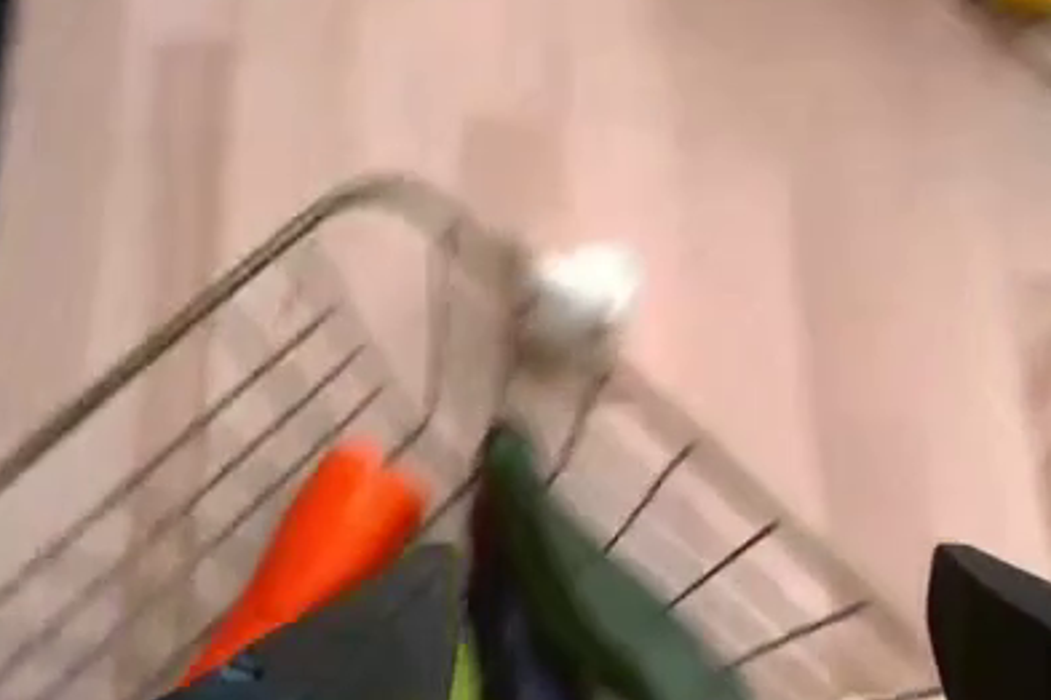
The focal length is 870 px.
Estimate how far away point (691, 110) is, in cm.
38.3
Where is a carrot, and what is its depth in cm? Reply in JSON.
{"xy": [354, 516], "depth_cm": 28.7}
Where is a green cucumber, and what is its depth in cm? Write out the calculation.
Position in the image: (608, 629)
Endpoints: (546, 645), (630, 571)
Apparent size = √((630 − 546)² + (645 − 571)²) = 112 px
Real size ≈ 3.5 cm
Distance = focal length × real size / apparent size = 870 × 3.5 / 112 = 27.2 cm
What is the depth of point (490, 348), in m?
0.348
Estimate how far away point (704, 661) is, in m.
0.261
